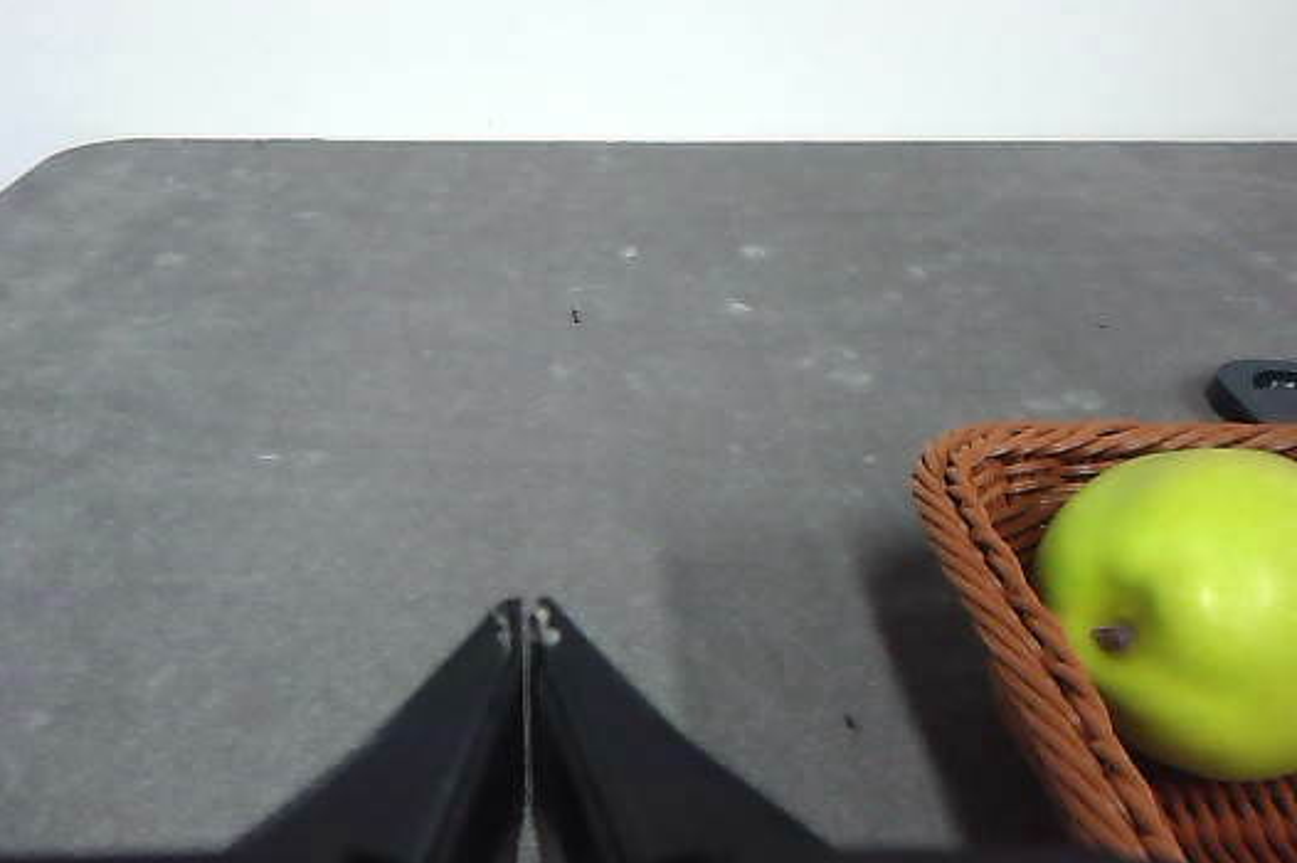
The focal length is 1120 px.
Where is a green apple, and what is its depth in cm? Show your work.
Pixel: (1167, 563)
Endpoints: (1166, 454), (1166, 760)
Size in the image = 760 − 454 = 306 px
Physical size ≈ 6.8 cm
Depth = focal length × physical size / size in the image = 1120 × 6.8 / 306 = 24.9 cm
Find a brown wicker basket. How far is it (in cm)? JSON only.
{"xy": [992, 482], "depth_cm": 29.3}
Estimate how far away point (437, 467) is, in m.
0.41
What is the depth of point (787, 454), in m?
0.41
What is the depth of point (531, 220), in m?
0.63
